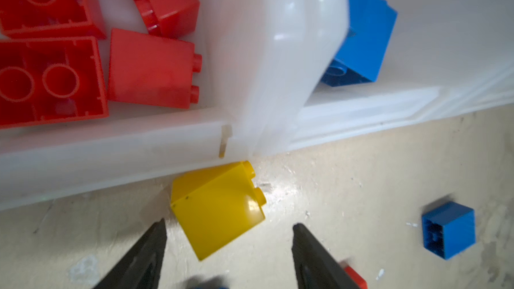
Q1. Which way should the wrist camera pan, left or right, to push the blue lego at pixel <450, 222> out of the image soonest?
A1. left

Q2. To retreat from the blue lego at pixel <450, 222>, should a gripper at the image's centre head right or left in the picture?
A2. left

